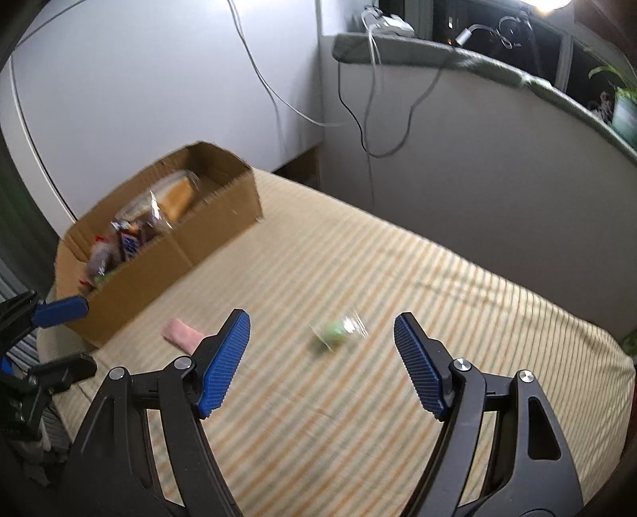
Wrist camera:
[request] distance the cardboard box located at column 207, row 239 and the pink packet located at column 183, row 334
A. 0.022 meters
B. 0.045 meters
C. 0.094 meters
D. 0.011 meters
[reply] C.
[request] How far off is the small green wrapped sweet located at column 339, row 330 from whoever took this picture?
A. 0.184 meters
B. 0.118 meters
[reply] A.
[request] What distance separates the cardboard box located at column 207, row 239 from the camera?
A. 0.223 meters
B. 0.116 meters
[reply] A.
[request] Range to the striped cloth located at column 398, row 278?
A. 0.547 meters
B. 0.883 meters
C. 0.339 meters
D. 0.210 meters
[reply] D.
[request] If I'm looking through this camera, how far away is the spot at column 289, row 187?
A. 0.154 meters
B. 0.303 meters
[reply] B.
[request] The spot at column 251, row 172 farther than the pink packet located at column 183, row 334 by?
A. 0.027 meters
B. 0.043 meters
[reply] B.
